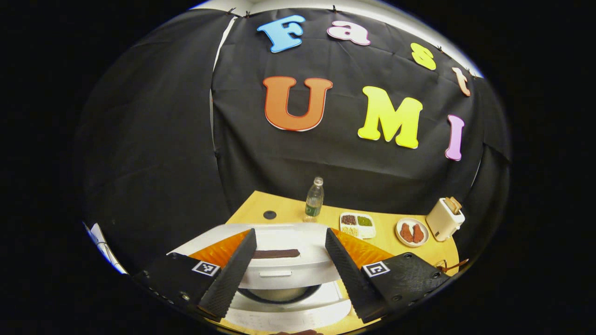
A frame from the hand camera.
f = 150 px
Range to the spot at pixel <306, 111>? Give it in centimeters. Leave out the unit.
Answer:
59.9
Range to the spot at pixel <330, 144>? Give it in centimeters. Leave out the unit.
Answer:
63.5
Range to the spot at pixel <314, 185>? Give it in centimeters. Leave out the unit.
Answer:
48.1
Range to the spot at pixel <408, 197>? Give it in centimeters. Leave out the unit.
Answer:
66.8
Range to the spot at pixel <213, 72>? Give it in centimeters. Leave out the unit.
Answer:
49.7
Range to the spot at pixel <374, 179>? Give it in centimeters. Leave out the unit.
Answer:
66.4
